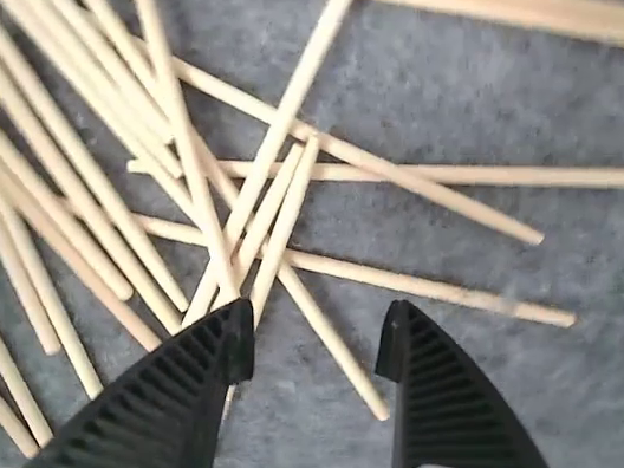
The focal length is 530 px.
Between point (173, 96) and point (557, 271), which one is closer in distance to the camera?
point (173, 96)

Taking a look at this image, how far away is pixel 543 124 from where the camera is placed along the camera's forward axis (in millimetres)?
175

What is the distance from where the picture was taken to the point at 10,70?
170 mm

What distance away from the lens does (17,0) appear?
0.165 metres

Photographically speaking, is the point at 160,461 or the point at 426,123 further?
the point at 426,123

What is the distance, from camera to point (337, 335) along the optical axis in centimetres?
18.6

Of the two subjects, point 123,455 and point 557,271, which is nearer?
point 123,455

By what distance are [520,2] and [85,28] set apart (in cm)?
13.5

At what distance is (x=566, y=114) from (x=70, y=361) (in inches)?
7.52

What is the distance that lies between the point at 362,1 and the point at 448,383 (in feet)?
0.400

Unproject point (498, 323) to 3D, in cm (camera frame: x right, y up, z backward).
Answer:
(6.5, -3.1, -18.8)

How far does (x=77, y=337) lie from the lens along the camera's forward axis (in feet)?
0.625

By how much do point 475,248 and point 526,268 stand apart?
0.062 ft

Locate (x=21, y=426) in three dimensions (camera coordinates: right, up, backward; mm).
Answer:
(-109, -72, -198)

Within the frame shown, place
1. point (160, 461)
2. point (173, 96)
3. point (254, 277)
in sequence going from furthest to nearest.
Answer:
point (254, 277) > point (173, 96) > point (160, 461)

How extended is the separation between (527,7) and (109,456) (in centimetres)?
16.5

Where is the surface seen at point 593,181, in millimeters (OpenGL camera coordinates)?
(92, 17, -177)

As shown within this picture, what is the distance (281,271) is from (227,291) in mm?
20

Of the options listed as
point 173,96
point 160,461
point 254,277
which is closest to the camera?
point 160,461

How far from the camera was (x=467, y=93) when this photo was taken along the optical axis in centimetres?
17.4

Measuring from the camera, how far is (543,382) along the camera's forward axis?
7.59 inches

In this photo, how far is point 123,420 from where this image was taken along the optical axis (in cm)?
8.9

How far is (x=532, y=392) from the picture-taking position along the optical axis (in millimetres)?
194
